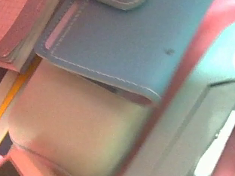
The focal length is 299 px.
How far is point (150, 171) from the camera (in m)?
0.156
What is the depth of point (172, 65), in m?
0.144
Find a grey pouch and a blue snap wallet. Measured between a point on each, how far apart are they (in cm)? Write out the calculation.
Grey pouch: at (67, 126), depth ≈ 16.9 cm
Blue snap wallet: at (142, 9), depth ≈ 15.9 cm
Difference across the image ≈ 7.5 cm
Depth difference = 16.9 - 15.9 = 1.0 cm
Straight-line distance = sqrt(difference across the image^2 + depth difference^2) = sqrt(7.5^2 + 1.0^2) = 7.6 cm
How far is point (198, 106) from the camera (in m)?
0.159
